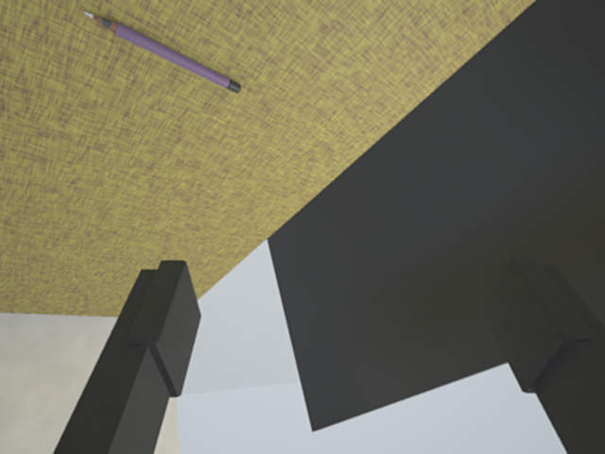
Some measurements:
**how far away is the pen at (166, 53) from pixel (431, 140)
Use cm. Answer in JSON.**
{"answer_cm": 54.2}

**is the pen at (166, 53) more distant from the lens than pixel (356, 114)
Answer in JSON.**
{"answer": false}

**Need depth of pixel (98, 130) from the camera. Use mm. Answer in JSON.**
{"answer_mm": 304}

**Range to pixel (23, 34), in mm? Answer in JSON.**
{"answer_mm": 233}

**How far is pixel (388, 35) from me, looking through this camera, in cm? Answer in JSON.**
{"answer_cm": 29.8}

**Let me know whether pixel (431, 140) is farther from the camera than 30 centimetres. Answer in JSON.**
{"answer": true}

